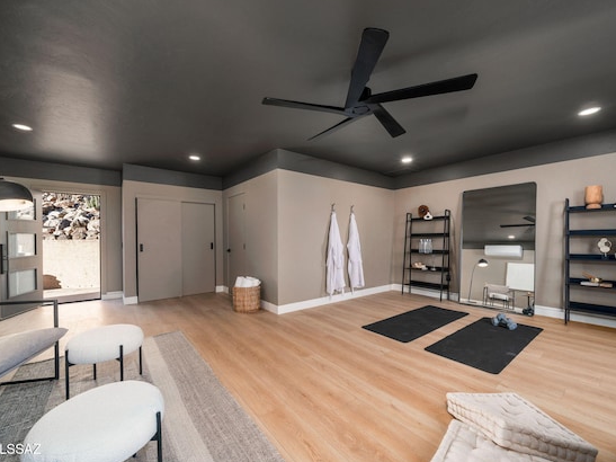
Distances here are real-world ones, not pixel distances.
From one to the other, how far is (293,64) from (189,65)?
31.6 inches

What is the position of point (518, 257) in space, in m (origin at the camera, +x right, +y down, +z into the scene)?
(3.25, 0.41, 4.10)

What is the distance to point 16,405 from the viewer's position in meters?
1.80

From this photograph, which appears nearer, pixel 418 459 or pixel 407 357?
pixel 418 459

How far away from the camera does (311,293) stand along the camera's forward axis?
14.3ft

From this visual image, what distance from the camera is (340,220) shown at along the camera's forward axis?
4.79 m

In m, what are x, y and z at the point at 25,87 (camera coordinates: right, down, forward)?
(-2.47, -1.25, 2.22)

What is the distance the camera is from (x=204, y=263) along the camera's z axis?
5.46 m

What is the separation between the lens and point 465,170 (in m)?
4.74

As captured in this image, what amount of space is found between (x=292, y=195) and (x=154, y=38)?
2.61 metres

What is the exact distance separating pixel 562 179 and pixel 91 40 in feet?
18.0

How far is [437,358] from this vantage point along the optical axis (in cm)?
256

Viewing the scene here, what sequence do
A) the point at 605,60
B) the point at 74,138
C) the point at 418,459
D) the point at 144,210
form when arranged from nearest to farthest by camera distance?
1. the point at 418,459
2. the point at 605,60
3. the point at 74,138
4. the point at 144,210

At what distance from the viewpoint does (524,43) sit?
1844 mm

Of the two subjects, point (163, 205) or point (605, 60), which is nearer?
point (605, 60)

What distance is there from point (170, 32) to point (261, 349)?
9.13 ft

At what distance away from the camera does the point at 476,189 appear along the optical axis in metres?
4.58

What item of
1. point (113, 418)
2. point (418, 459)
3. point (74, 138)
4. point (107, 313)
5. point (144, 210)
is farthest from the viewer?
point (144, 210)

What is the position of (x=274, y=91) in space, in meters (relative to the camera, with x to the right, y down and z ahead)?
(-0.31, -1.28, 2.38)

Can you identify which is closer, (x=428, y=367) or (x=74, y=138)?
(x=428, y=367)

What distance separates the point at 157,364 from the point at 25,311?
347 centimetres

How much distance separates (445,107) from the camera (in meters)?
2.74

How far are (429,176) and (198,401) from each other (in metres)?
5.20
